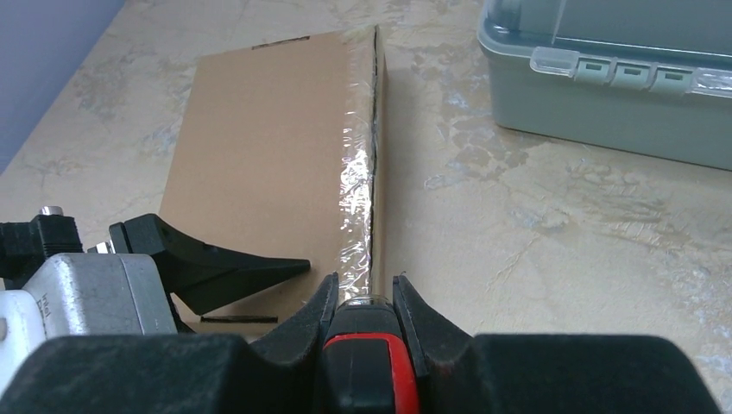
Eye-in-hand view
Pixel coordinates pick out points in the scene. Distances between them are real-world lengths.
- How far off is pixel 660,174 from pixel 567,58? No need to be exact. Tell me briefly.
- The distance of pixel 567,58 from pixel 660,174 is about 15 cm.
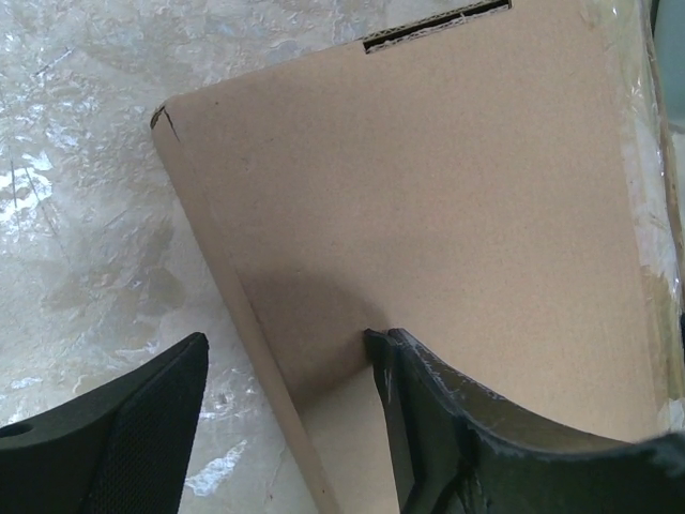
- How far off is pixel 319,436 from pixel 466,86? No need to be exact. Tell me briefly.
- The distance of pixel 466,86 from pixel 319,436 is about 12 cm.
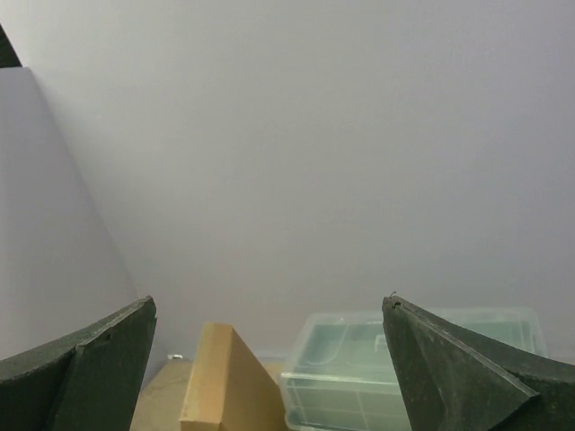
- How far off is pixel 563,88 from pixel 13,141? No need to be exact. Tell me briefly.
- The distance of pixel 13,141 from pixel 563,88 is about 112 cm.
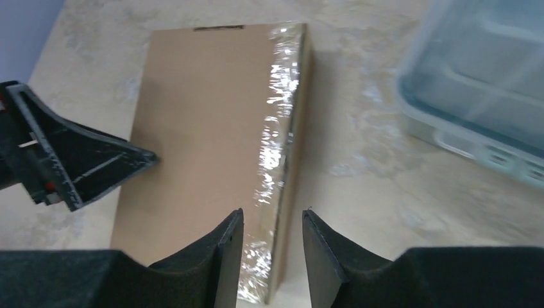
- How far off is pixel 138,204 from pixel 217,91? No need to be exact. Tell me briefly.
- The distance of pixel 217,91 from pixel 138,204 is about 14 cm.
